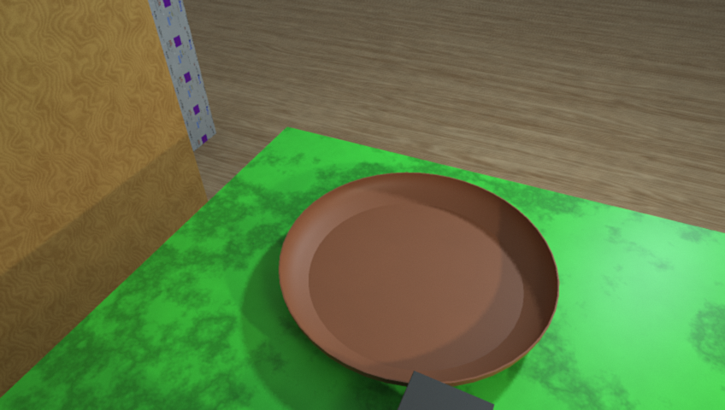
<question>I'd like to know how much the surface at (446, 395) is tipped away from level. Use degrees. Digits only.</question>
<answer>0</answer>
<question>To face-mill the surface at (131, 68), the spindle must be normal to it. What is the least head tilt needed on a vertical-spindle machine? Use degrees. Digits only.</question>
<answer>90</answer>
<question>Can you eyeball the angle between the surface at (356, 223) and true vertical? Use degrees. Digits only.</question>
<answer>90</answer>
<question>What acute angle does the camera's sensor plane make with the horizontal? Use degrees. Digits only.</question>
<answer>49</answer>
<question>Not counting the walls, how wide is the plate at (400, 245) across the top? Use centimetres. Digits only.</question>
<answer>25.1</answer>
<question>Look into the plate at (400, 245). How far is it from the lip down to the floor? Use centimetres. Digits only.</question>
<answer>2.6</answer>
